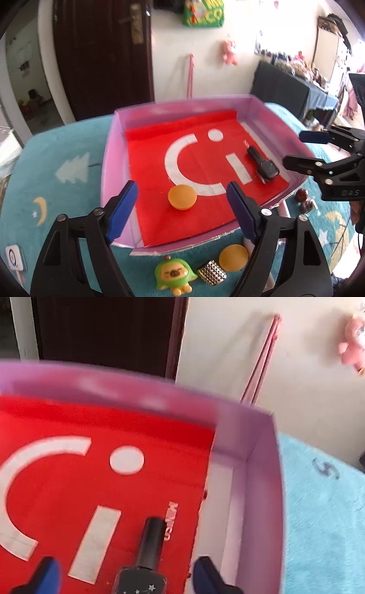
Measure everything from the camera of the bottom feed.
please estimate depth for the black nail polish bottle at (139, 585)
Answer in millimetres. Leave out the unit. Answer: 146
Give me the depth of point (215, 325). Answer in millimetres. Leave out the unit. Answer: 1082
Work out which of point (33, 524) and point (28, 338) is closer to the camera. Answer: point (33, 524)
